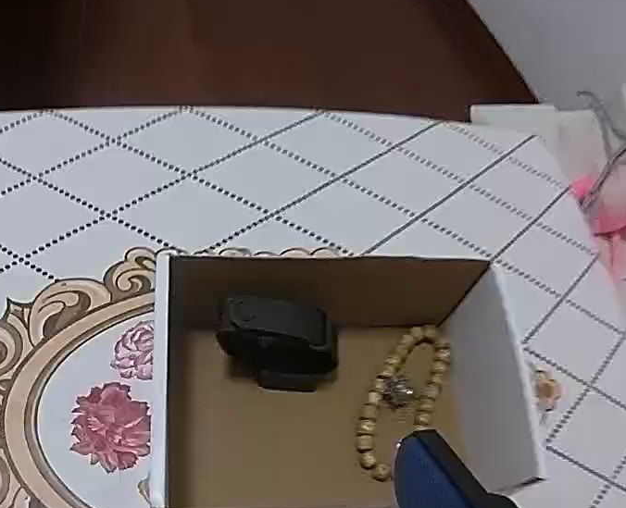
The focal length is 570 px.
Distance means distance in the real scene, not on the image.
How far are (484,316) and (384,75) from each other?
1.064 meters

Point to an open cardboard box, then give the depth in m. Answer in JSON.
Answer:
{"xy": [511, 380], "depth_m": 0.275}

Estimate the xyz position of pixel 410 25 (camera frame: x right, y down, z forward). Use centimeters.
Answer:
(28.8, -60.0, 143.0)

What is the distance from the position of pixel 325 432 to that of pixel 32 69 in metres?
1.076

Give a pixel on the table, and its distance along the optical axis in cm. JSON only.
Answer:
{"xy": [155, 167], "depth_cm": 37.6}

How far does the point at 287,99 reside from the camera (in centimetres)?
115.0

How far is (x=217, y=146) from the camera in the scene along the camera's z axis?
0.400m

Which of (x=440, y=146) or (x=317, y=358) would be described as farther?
(x=440, y=146)

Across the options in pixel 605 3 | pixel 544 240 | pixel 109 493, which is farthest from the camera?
pixel 605 3

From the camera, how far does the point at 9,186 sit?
13.45 inches

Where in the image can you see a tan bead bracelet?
(400, 399)

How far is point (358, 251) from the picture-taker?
0.375 m

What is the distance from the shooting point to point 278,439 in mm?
292

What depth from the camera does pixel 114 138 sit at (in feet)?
1.260

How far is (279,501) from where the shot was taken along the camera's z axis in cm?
27.3

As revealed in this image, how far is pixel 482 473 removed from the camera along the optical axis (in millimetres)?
291

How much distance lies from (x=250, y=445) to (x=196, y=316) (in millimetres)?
76

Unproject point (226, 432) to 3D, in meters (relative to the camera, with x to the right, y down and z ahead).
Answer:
(-0.043, 0.094, 0.286)

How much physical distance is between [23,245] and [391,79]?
109.0cm

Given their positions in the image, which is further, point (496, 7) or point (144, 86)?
point (496, 7)

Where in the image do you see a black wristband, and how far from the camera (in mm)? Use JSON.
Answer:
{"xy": [280, 339], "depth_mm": 272}
